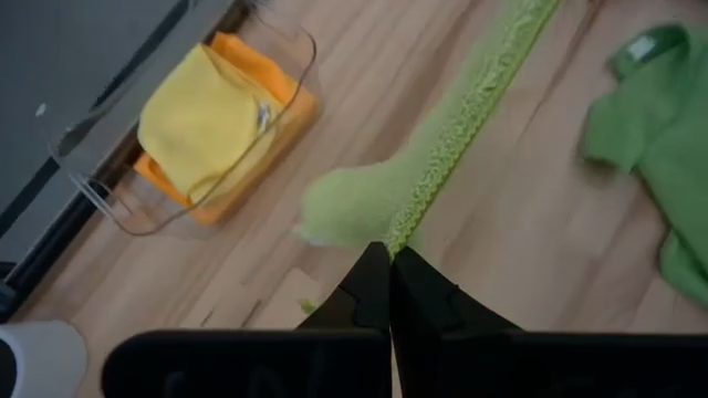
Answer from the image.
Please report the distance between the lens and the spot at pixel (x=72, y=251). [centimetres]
44.2 cm
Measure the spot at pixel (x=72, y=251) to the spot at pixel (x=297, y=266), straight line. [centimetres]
29.1 cm
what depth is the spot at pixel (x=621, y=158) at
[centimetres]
36.5 cm
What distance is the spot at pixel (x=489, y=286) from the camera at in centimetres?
37.4 cm
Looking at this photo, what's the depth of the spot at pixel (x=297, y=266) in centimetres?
40.4 cm
